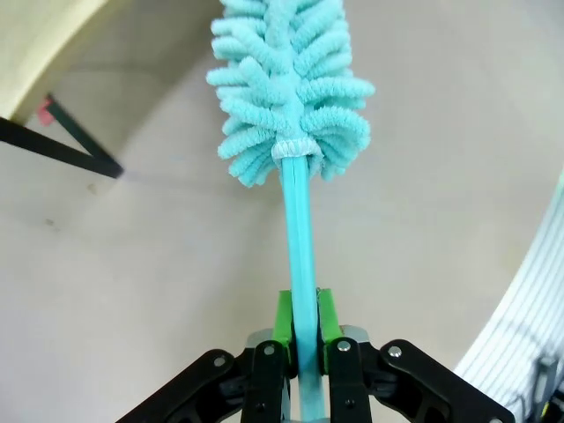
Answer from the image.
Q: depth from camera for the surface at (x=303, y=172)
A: 11.4 centimetres.
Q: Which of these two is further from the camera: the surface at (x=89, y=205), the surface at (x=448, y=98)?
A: The surface at (x=448, y=98).
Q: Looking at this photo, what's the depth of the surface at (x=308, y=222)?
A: 11.8 centimetres.
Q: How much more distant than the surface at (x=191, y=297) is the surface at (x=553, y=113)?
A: 5.3 centimetres.
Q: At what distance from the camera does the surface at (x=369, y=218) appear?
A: 28.5 centimetres.
